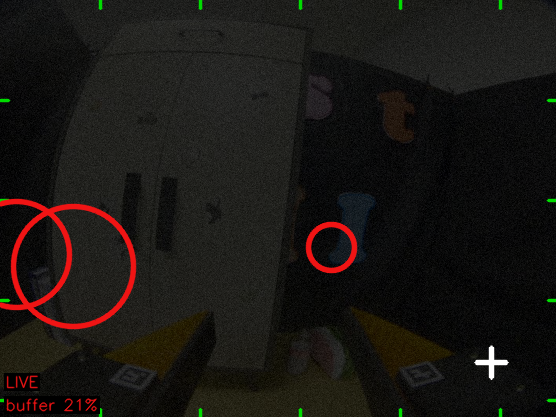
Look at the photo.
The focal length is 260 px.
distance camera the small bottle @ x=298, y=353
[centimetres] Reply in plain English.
I'd say 64 centimetres.
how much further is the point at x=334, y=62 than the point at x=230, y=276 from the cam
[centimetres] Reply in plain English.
I'd say 36 centimetres.
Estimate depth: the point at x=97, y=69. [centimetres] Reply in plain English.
It's roughly 38 centimetres from the lens.
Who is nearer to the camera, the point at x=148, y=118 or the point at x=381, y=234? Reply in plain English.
Looks like the point at x=148, y=118.
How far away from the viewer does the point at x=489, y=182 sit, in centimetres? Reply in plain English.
The camera is 65 centimetres from the point at x=489, y=182.
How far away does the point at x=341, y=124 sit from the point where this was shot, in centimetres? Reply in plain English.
It's 81 centimetres away.
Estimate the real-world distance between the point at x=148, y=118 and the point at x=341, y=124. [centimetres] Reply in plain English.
64 centimetres or so.
